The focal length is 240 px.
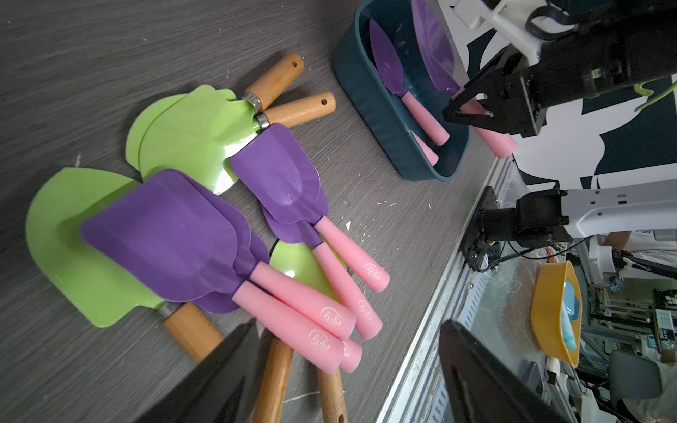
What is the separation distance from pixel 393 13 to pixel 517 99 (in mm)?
223

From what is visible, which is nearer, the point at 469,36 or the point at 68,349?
the point at 68,349

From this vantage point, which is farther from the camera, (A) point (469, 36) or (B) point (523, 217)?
(A) point (469, 36)

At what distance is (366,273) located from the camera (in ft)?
0.827

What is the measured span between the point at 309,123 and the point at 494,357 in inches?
10.37

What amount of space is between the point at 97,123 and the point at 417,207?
37.7 centimetres

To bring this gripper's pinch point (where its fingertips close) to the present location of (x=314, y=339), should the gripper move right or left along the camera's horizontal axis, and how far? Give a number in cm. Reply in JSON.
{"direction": "left", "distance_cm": 2.4}

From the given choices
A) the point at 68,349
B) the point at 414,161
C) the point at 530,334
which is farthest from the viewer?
the point at 530,334

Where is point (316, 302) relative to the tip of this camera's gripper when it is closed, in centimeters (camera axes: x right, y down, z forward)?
(-2.5, 3.0, 11.0)

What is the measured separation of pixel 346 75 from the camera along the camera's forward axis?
0.975ft

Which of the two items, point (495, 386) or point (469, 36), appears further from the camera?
point (469, 36)

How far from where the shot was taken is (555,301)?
0.576 meters

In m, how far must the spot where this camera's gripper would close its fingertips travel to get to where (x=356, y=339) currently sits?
0.217

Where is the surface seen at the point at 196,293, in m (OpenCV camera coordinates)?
(-0.110, 0.063, 0.175)

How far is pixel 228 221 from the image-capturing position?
19.8 cm

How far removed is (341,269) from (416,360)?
0.213m

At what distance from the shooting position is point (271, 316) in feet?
0.618

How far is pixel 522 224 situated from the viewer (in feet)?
1.387

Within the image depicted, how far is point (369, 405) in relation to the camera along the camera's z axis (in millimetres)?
288

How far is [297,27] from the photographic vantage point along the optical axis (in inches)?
11.35

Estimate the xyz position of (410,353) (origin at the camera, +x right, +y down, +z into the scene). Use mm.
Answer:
(95, 202, 340)

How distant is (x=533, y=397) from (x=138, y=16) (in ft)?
1.046

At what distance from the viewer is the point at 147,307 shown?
0.580 feet

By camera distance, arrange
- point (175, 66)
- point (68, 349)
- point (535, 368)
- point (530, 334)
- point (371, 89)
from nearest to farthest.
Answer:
point (68, 349) → point (175, 66) → point (371, 89) → point (535, 368) → point (530, 334)

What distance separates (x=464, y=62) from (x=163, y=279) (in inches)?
29.86

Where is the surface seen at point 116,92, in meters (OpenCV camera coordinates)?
(-0.175, -0.079, 0.180)

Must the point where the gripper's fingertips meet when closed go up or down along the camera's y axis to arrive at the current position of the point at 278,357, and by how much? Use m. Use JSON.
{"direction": "down", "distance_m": 0.078}
